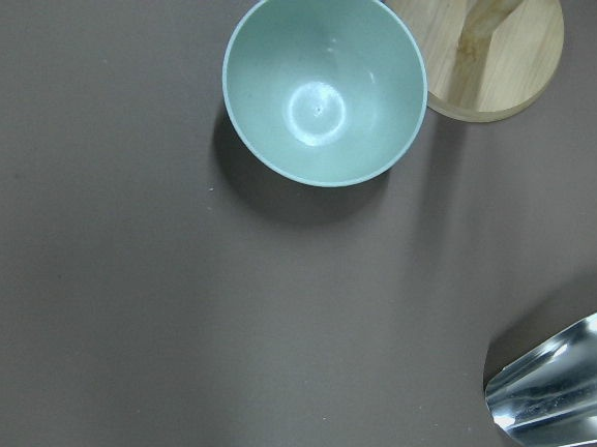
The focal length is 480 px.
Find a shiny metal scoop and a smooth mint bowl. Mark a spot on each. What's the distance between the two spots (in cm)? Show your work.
Shiny metal scoop: at (584, 387), depth ≈ 37.2 cm
Smooth mint bowl: at (324, 77), depth ≈ 36.2 cm
Difference in the image plane ≈ 31.2 cm
Depth difference = 37.2 − 36.2 = 1.0 cm
Total distance = √(difference in the image plane² + depth difference²) = √(31.2² + 1.0²) = 31.2 cm
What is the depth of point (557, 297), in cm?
38.9
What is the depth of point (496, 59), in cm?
38.4
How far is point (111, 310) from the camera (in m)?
0.338
